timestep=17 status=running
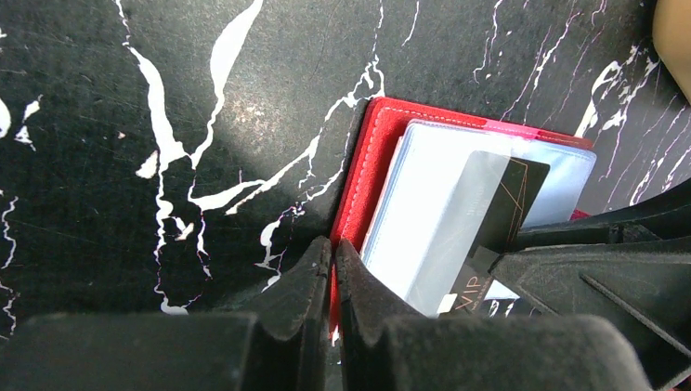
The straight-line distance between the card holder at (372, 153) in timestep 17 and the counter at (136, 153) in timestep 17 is 7.3 cm.
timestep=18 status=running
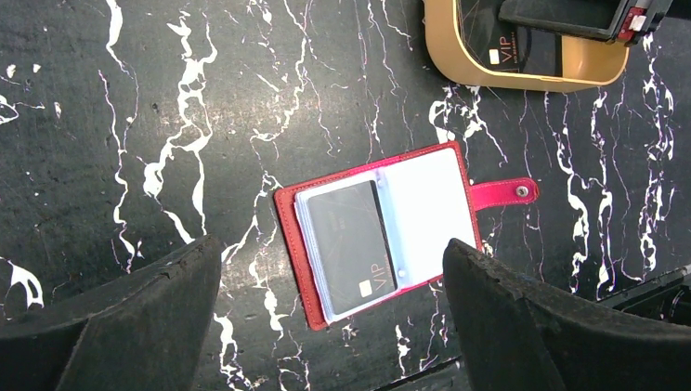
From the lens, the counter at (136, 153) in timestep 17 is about 9.9 cm away.
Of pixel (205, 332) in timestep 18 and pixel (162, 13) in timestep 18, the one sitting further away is pixel (162, 13) in timestep 18.
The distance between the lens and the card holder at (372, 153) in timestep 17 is 13.7 cm.
